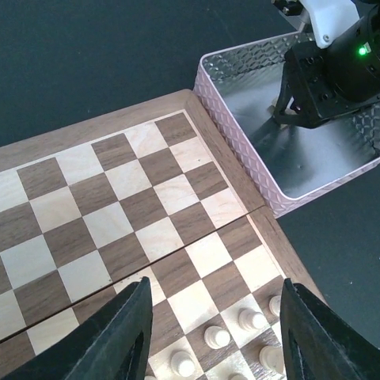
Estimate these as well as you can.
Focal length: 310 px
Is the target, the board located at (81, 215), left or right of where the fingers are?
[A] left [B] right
A
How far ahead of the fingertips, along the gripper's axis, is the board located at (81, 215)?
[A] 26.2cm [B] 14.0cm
B
